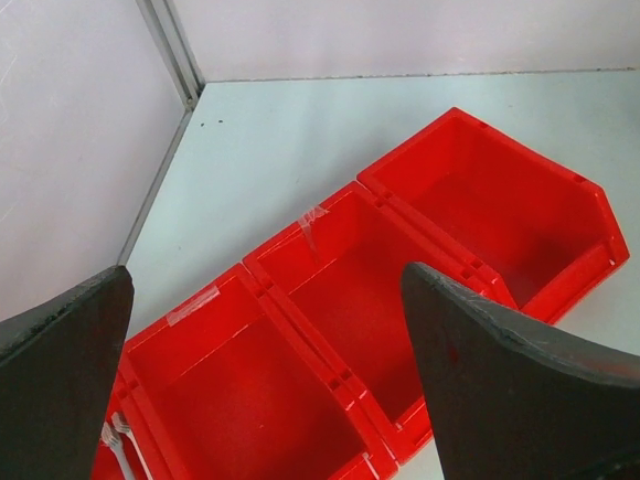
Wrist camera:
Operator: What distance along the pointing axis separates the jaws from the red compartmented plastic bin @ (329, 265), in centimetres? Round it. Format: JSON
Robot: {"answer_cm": 17}
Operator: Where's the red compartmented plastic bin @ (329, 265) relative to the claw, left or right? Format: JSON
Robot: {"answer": "right"}
